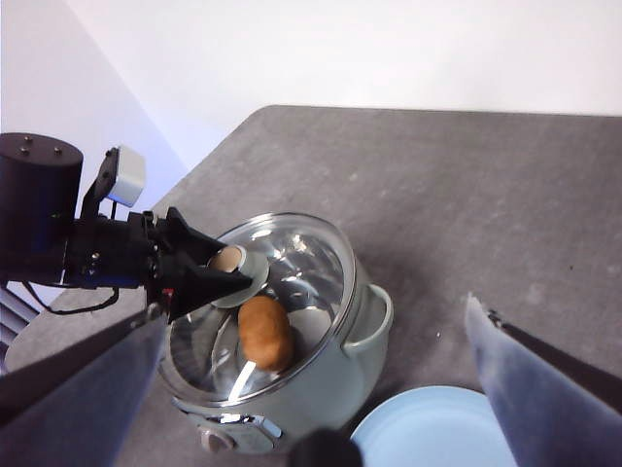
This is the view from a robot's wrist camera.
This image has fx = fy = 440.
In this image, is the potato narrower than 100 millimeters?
yes
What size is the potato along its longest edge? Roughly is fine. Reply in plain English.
In real life, the potato is about 83 millimeters long.
